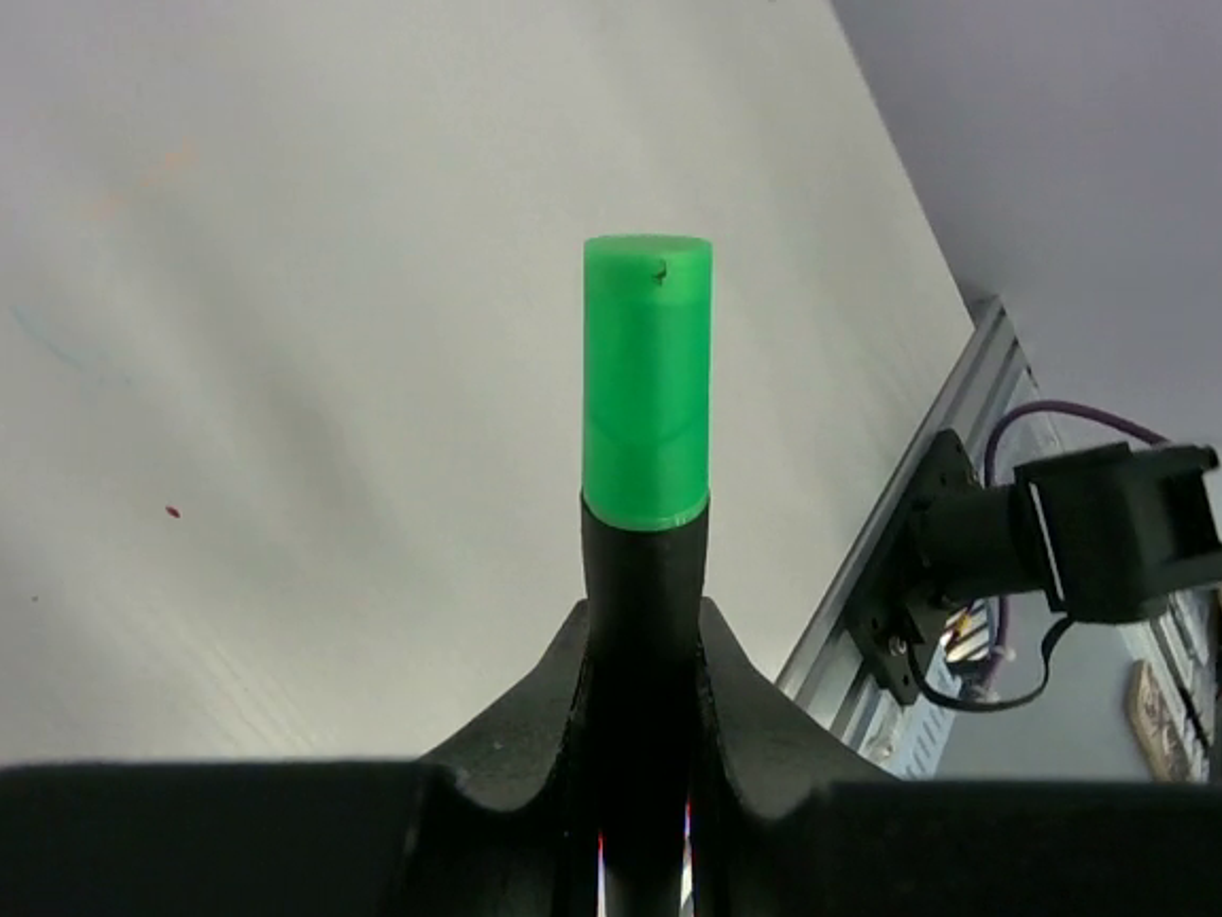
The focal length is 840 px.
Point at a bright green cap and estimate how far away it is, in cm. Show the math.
Pixel: (648, 285)
Endpoints: (648, 236), (648, 529)
Size in the image = 529 - 236 = 293 px
Actual size ≈ 3.4 cm
Depth = focal length · actual size / size in the image = 840 · 3.4 / 293 = 9.7 cm
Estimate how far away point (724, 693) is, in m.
0.10
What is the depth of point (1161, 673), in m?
0.84
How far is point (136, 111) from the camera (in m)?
0.23
